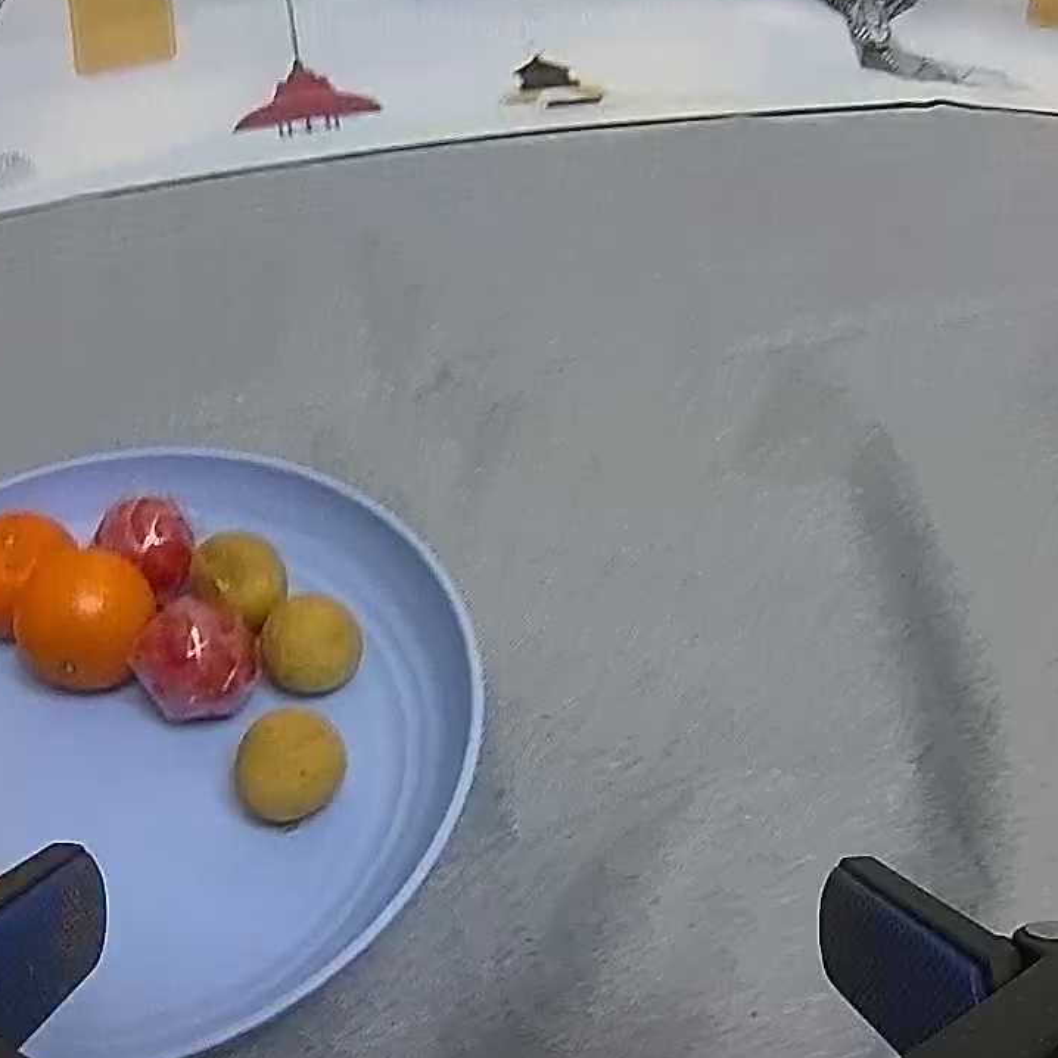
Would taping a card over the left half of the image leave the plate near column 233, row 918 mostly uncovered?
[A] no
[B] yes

A

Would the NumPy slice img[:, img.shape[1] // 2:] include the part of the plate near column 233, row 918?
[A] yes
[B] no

B

